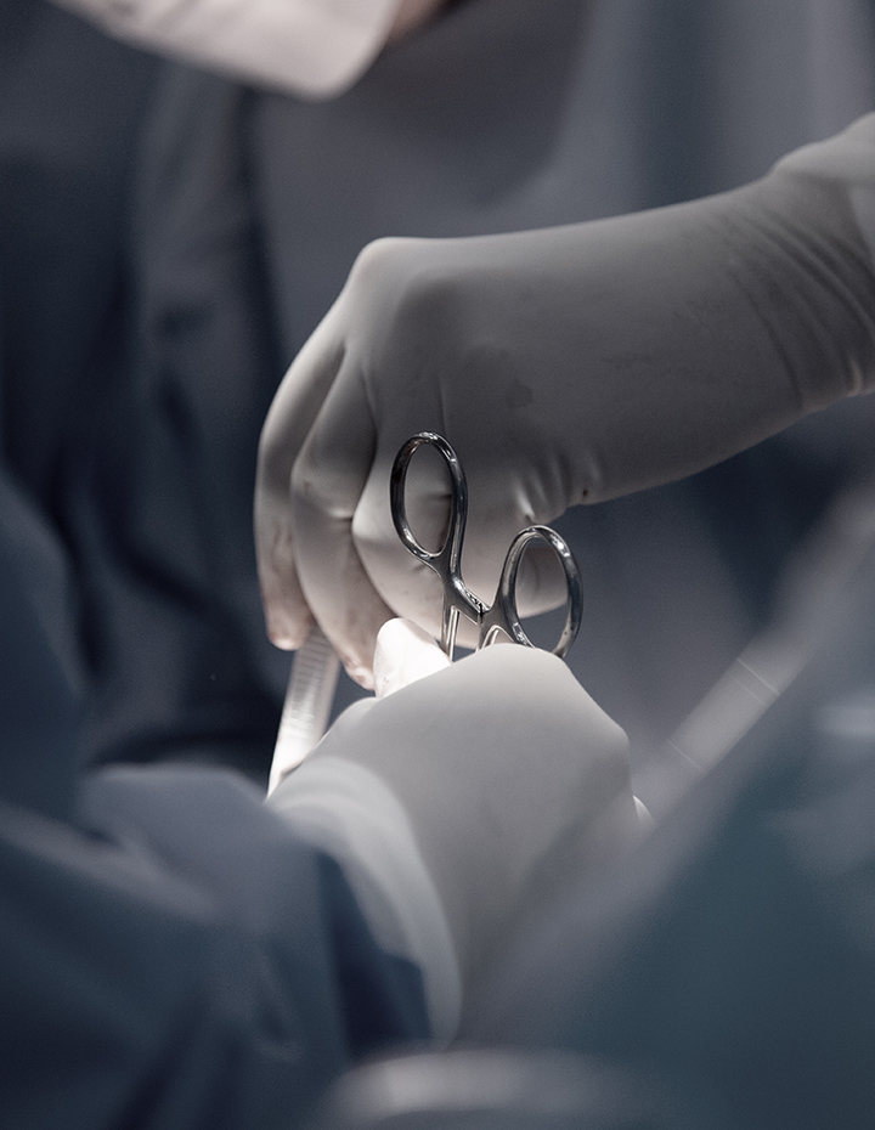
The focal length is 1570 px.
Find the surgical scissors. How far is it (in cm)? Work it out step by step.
Location: (452, 555)
Opposite edges: (396, 456), (559, 655)
Span in pixels = √((559 - 396)² + (655 - 456)²) = 257 px
Actual span ≈ 9.5 cm
Distance = focal length · actual span / span in pixels = 1570 · 9.5 / 257 = 58.0 cm
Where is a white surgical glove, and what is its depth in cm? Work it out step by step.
Location: (466, 804)
Opposite edges: (363, 907), (582, 688)
Span in pixels = √((582 - 363)² + (907 - 688)²) = 310 px
Actual span ≈ 8.8 cm
Distance = focal length · actual span / span in pixels = 1570 · 8.8 / 310 = 44.6 cm
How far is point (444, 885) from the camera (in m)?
0.42
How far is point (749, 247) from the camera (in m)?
0.66
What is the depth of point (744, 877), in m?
0.37
